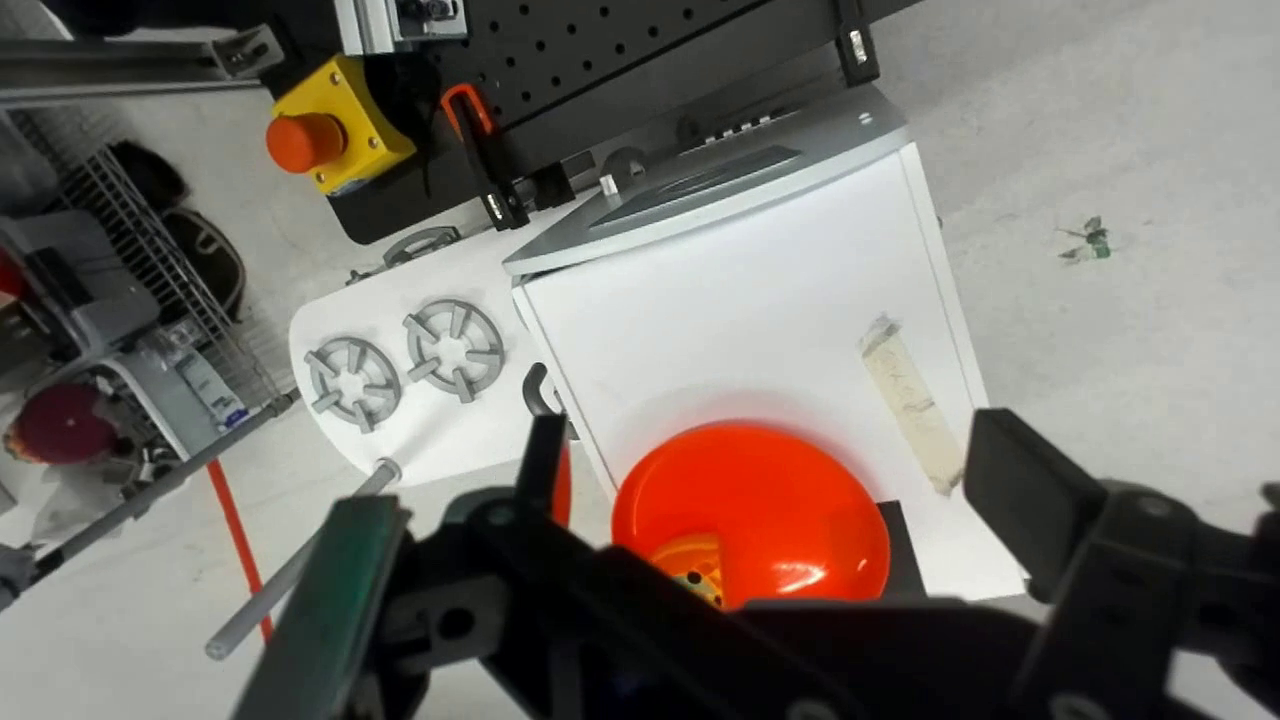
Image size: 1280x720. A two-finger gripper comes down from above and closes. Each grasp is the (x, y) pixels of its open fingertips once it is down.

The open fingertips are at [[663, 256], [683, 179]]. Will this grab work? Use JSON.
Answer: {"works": true}

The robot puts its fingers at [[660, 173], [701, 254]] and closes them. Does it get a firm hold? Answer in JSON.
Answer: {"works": true}

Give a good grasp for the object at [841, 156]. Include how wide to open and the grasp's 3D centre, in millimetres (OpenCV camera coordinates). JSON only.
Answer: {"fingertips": [[676, 188], [694, 239]], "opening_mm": 31, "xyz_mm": [27, -85, 425]}

